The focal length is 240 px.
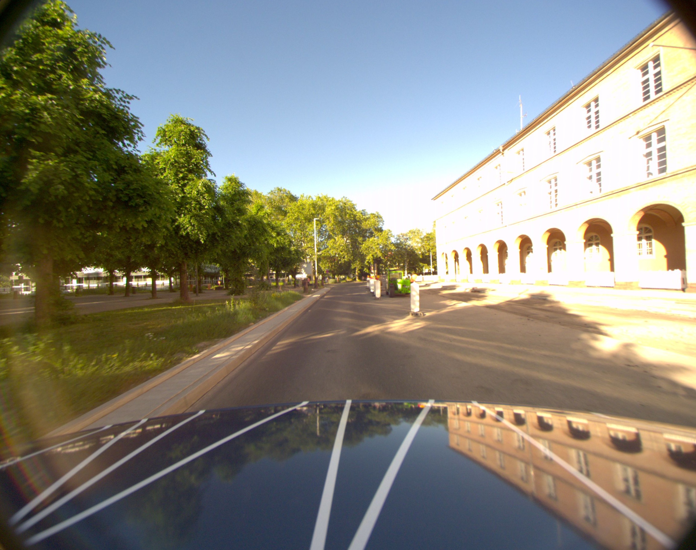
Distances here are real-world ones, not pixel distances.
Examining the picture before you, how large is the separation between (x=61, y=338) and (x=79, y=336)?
32 centimetres

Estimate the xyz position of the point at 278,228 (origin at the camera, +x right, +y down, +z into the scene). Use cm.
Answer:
(-815, -564, 2826)

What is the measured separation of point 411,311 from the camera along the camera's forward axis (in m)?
10.9

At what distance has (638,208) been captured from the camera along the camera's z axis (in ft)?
44.5

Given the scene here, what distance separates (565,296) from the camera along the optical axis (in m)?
14.6

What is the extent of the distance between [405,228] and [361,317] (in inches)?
2074

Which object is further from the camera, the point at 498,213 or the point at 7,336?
the point at 498,213

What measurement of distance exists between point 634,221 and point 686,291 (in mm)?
4538

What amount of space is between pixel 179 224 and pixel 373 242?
3873cm

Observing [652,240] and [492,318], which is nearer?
[492,318]

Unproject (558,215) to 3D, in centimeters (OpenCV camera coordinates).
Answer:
(1589, -471, 1860)

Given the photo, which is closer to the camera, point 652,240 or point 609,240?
point 652,240

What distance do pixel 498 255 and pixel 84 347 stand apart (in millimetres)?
34933

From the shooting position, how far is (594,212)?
1589 centimetres

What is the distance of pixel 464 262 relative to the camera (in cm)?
3265

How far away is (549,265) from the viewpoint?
76.1 ft

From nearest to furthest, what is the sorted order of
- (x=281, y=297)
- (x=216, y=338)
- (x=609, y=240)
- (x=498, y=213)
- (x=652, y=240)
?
(x=216, y=338) < (x=281, y=297) < (x=652, y=240) < (x=609, y=240) < (x=498, y=213)

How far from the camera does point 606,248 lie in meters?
18.1

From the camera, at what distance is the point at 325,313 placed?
10713mm

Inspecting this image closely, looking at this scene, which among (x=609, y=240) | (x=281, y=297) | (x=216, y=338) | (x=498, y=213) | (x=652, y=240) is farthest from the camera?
(x=498, y=213)

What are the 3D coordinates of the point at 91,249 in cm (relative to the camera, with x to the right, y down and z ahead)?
(-1504, -163, 1427)

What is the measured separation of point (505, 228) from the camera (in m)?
24.4

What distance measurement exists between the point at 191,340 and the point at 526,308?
13509mm
